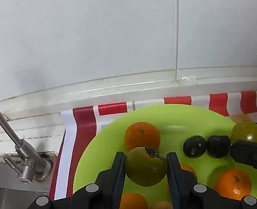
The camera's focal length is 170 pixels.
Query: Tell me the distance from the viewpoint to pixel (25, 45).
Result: I'd say 19.2 centimetres.
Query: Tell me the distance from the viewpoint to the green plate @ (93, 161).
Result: I'd say 18.2 centimetres.
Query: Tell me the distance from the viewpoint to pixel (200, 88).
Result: I'd say 23.6 centimetres.
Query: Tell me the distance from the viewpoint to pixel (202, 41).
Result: I'd say 20.6 centimetres.
